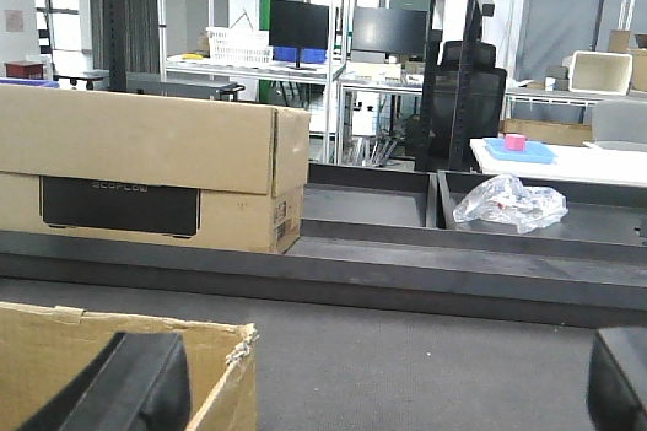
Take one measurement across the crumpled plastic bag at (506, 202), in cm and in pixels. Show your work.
True size ≈ 28.1 cm
Edge pixels: (466, 195), (566, 213)
Size in pixels = sqrt((566 - 466)^2 + (213 - 195)^2) = 102 px
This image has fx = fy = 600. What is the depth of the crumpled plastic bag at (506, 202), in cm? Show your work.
Depth = focal length * true size / size in pixels = 600 * 28.1 / 102 = 165.3 cm
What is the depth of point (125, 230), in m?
0.958
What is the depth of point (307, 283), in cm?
94.2
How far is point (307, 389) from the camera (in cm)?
72.9
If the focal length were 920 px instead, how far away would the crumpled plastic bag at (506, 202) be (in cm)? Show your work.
Depth = focal length * true size / size in pixels = 920 * 28.1 / 102 = 253.5 cm
